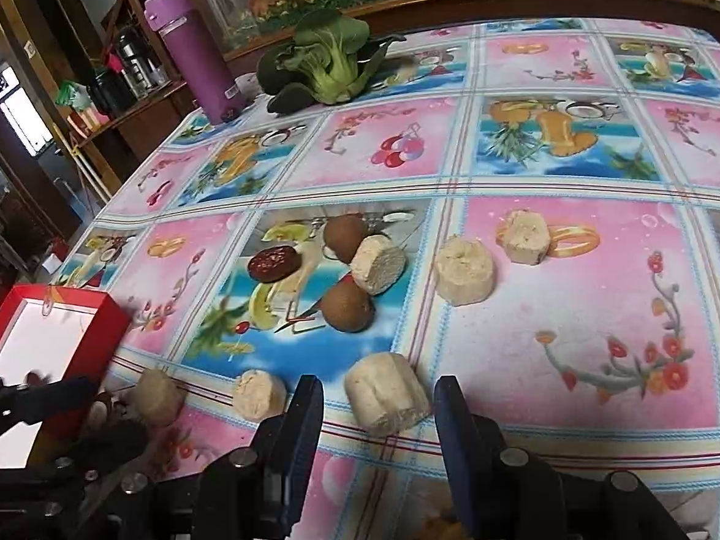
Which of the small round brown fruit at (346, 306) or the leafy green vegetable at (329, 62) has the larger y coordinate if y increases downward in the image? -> the small round brown fruit
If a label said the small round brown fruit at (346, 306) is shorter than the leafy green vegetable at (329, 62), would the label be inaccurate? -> no
